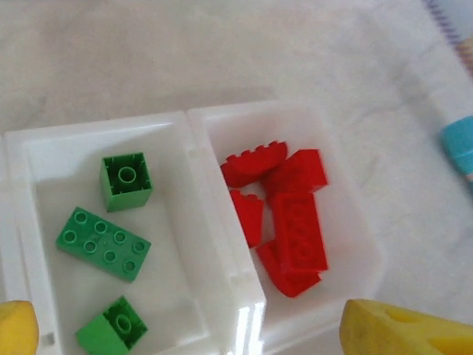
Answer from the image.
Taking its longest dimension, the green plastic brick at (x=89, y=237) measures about 0.062 m.
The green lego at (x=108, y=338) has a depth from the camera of 0.236 m.
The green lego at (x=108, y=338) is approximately 0.041 m in width.
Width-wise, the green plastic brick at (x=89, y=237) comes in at 0.031 m.
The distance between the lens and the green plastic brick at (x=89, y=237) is 0.265 m.
